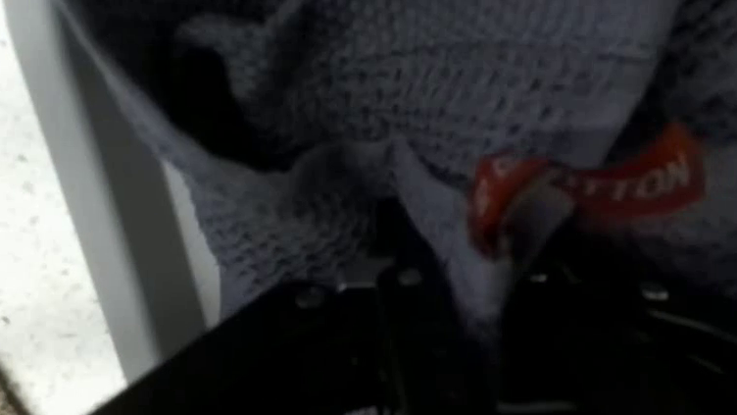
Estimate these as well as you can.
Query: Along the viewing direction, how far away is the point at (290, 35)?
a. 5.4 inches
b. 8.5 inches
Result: a
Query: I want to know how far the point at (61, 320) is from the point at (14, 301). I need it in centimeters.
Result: 1.4 centimeters
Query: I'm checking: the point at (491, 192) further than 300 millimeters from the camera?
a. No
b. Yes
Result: a
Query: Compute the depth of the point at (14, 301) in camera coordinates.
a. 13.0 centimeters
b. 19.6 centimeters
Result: b
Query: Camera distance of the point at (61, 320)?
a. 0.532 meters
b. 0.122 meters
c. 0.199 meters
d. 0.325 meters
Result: c
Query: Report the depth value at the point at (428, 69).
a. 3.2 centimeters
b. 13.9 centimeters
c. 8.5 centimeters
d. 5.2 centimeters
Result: b
